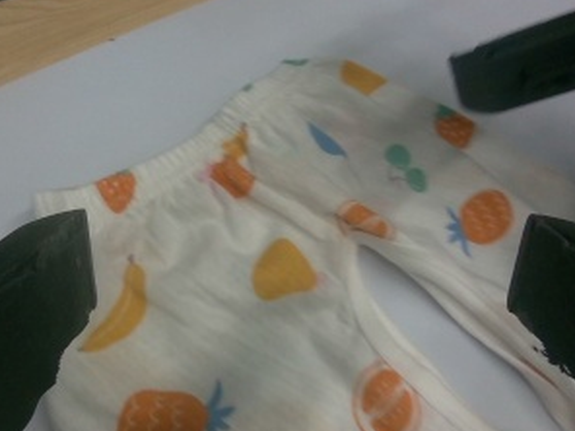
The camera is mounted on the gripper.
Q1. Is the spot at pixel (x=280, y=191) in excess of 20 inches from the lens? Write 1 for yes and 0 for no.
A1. 0

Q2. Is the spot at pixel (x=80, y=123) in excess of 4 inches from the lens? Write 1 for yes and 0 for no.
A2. 1

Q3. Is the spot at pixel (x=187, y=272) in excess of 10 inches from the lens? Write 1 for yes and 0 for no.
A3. 0

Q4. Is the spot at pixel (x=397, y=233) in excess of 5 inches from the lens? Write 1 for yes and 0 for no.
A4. 1

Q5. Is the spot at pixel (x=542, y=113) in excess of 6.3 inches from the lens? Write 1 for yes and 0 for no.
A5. 1

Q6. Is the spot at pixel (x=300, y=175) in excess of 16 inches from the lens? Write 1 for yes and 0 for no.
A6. 0

